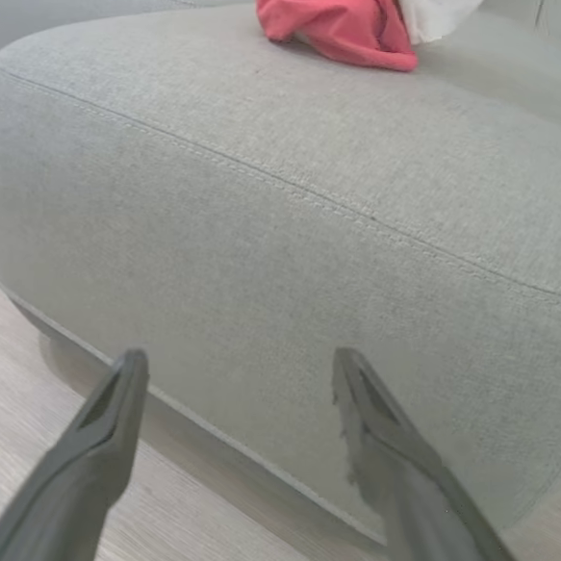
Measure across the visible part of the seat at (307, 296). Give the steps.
True size ≈ 33.6 cm
Opposite edges: (302, 494), (314, 56)
Size in the image = √((314 - 302)² + (494 - 56)²) = 438 px
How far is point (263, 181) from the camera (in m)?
0.280
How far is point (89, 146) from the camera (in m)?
0.332
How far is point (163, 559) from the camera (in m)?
0.428
